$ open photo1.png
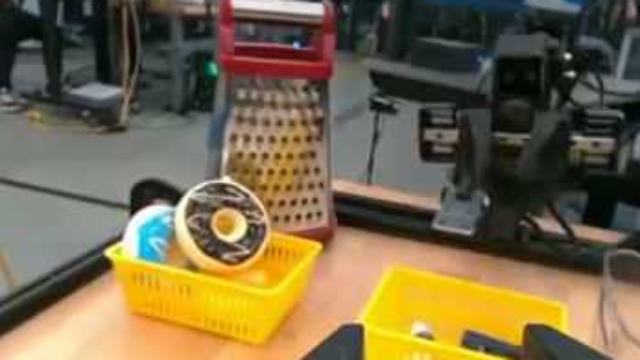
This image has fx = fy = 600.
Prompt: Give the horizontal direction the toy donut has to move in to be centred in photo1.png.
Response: right

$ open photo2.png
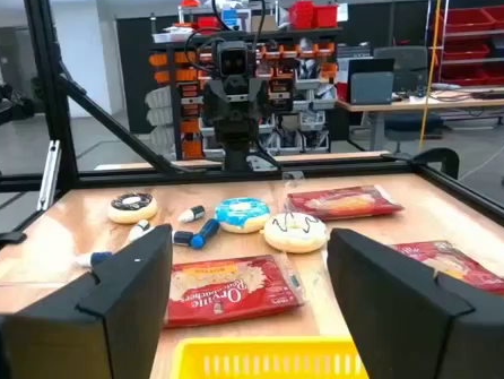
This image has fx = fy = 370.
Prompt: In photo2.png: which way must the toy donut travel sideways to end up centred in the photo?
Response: right

